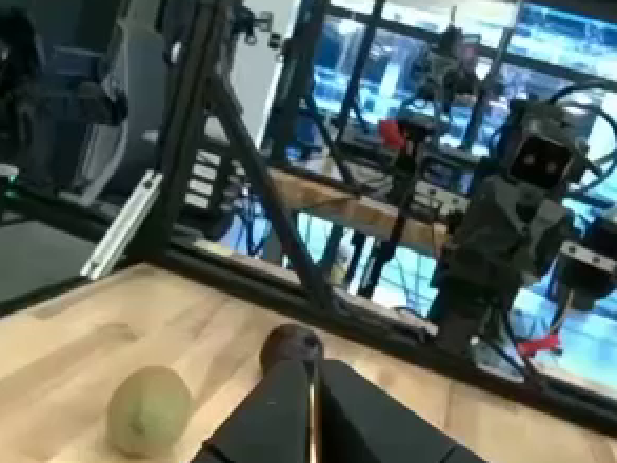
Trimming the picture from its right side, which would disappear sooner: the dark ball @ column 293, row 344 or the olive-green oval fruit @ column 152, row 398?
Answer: the dark ball
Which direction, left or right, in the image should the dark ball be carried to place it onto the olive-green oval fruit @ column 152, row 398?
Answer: left
